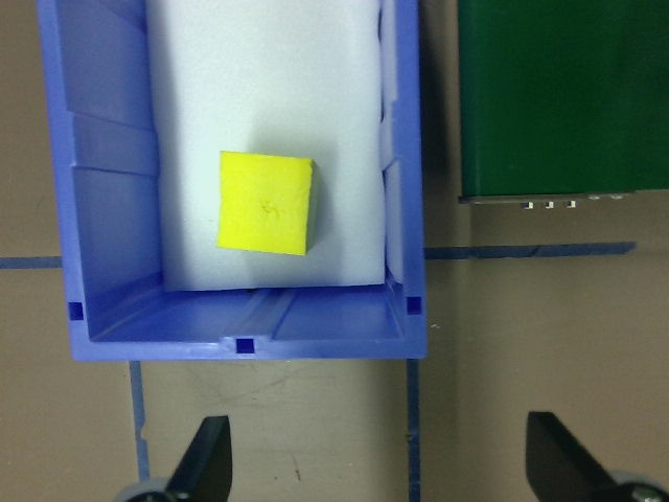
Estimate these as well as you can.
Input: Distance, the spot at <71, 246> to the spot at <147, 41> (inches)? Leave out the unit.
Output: 6.8
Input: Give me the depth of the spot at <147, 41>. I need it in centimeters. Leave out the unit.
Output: 35.9
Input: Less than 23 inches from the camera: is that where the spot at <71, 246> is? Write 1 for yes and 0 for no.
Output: 1
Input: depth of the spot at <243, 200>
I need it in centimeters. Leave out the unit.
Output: 31.8
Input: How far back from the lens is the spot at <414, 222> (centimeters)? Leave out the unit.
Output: 27.5
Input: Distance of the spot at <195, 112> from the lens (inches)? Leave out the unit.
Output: 14.4
